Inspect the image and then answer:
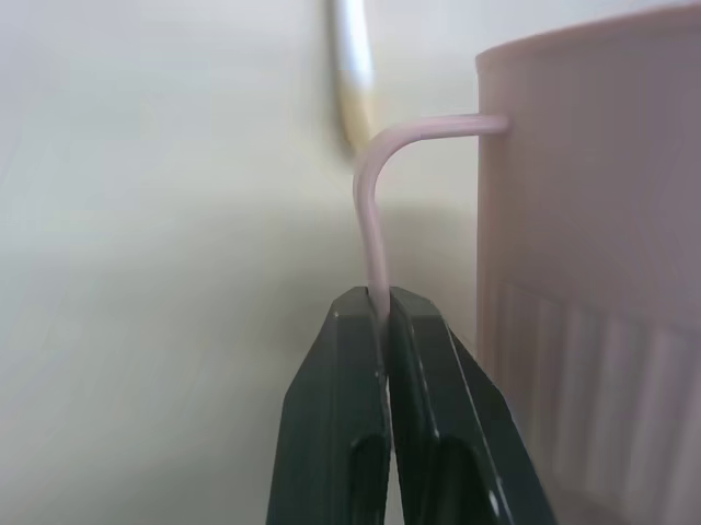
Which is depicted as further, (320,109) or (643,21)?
(320,109)

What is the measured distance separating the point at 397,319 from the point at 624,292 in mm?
38

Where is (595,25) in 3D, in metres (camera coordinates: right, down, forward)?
(0.037, -0.037, 0.064)

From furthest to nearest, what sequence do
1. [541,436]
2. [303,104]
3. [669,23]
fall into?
[303,104] > [541,436] > [669,23]

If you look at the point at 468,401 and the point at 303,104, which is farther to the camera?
the point at 303,104

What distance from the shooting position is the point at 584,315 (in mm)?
74

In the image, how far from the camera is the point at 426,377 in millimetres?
65

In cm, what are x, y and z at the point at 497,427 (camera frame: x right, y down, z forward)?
(2.1, 2.3, 6.0)

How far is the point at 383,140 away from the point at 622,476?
76mm

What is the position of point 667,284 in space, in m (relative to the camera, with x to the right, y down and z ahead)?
(0.049, 0.003, 0.065)

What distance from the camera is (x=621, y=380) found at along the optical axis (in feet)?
0.243

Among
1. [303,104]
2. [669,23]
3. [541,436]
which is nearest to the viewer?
[669,23]

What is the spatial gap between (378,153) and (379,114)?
0.277 ft

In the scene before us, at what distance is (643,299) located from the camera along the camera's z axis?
0.068m

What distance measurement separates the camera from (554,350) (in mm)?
80

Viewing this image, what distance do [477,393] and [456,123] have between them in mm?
51

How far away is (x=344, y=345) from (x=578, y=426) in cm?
4.9

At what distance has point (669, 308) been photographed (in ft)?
0.217

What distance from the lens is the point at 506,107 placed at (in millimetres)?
79

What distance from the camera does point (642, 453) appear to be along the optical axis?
7.4cm

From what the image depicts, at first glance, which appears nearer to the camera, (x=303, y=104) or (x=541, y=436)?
(x=541, y=436)

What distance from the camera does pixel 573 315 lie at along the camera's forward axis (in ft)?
0.246

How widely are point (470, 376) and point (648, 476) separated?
0.039 meters
